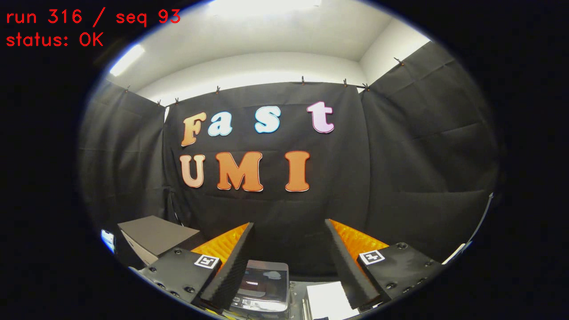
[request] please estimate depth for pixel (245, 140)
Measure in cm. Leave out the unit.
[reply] 102.8
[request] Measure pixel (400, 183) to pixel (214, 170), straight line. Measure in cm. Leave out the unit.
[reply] 135.3
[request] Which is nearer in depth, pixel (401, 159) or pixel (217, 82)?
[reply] pixel (401, 159)
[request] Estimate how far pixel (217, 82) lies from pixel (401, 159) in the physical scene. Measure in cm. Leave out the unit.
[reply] 187.0
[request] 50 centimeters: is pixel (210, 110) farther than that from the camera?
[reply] Yes.
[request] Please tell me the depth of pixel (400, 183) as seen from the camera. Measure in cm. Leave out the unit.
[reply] 71.4
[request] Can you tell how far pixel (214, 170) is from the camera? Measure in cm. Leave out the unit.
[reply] 101.7
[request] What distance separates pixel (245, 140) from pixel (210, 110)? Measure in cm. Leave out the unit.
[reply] 51.8
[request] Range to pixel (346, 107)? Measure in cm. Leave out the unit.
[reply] 102.5
